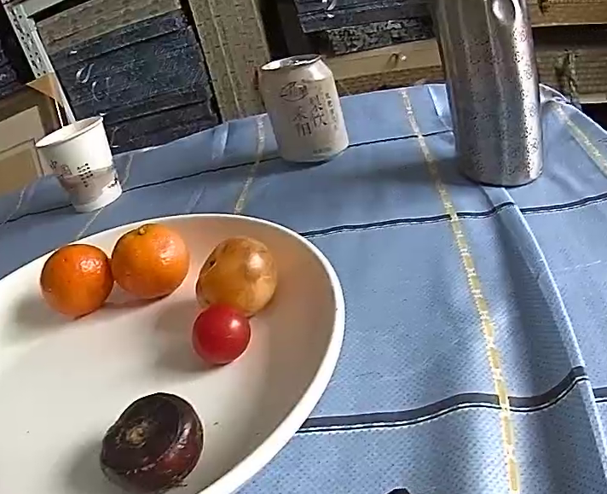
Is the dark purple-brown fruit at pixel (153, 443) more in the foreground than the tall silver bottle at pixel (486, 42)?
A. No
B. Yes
B
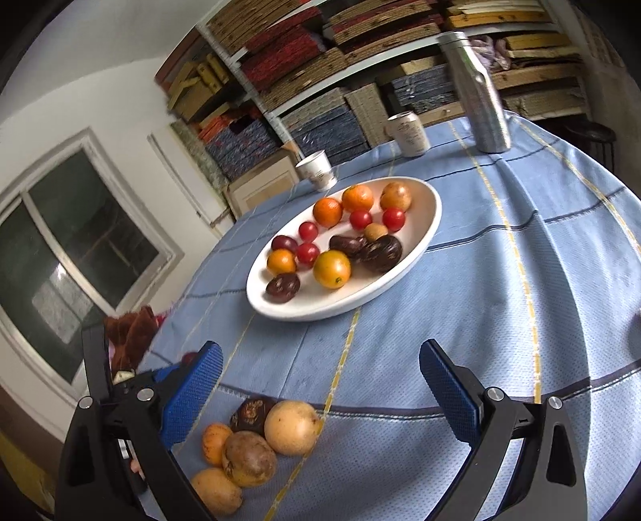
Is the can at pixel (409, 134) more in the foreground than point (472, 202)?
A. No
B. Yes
A
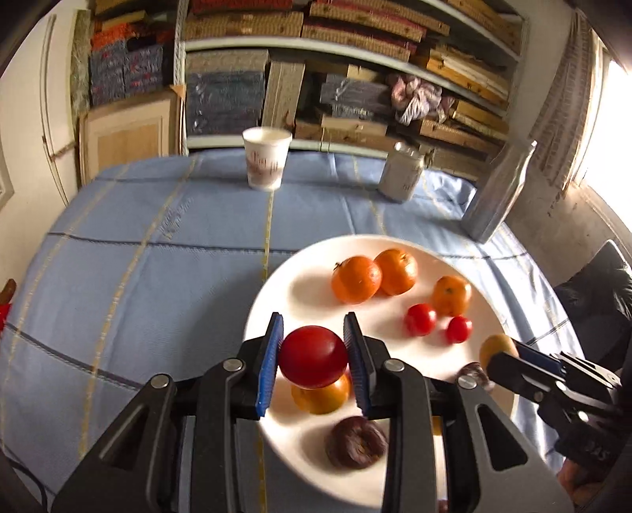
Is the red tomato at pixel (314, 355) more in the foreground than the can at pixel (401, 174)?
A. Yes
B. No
A
